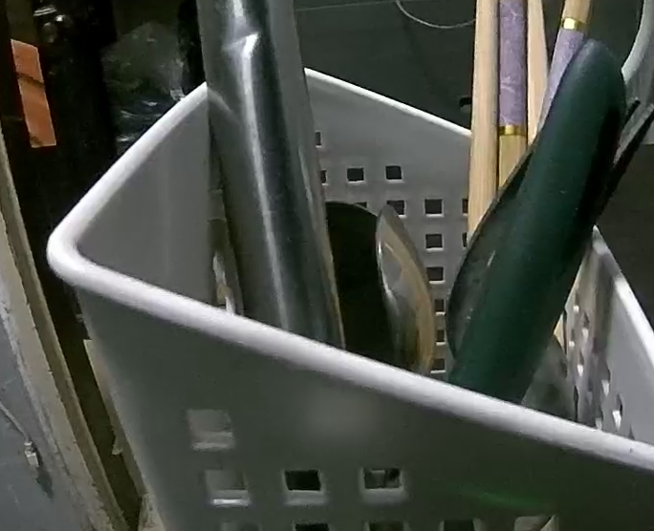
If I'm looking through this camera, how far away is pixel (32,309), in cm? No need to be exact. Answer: 99 cm.
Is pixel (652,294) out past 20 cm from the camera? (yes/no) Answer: Yes.
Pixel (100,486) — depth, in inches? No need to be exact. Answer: 45 in.
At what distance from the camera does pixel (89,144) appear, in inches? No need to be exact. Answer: 65 in.
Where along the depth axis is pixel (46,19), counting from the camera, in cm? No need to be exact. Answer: 152 cm.
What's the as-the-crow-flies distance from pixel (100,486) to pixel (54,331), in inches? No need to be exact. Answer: 11 in.
